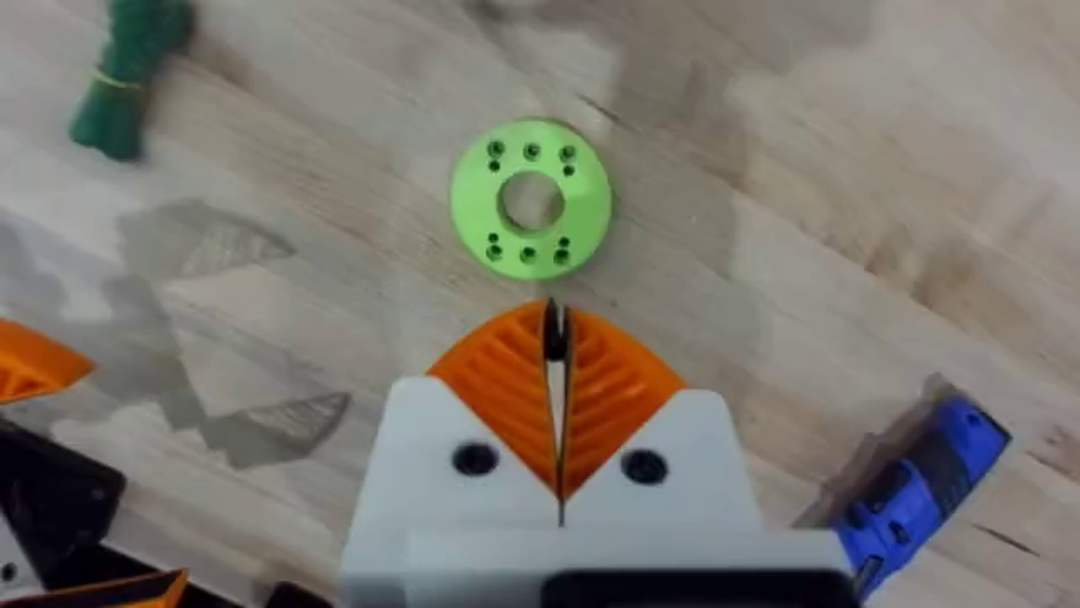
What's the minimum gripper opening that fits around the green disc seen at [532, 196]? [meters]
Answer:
Around 0.089m, I'd say.
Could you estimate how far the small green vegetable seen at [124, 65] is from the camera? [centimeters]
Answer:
Depth: 31.8cm.
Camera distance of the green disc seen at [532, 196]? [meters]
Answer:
Somewhere near 0.358m.
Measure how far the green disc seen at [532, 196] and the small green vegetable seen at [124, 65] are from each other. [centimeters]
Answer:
Around 22.3cm.
